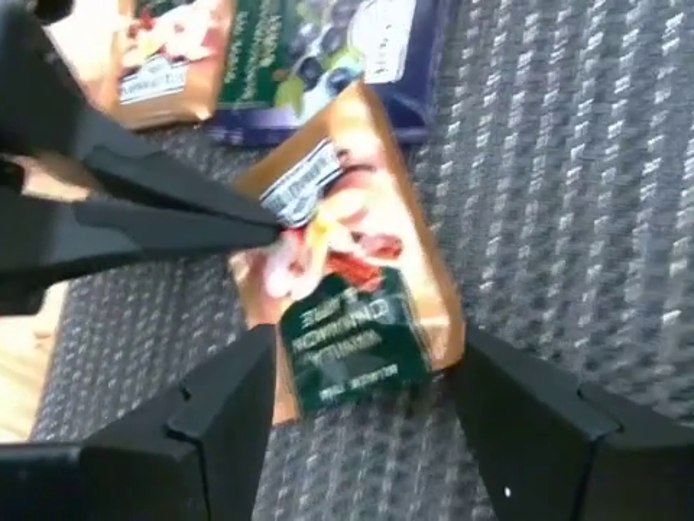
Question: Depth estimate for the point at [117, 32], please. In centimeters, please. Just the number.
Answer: 18

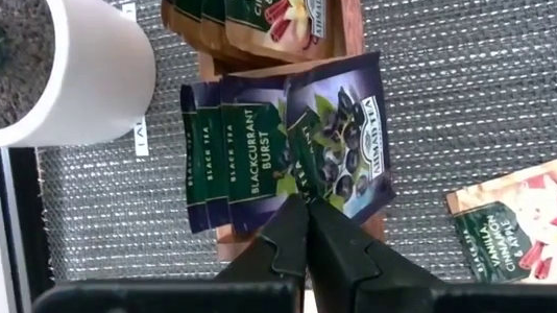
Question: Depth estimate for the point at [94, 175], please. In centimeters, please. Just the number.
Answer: 23

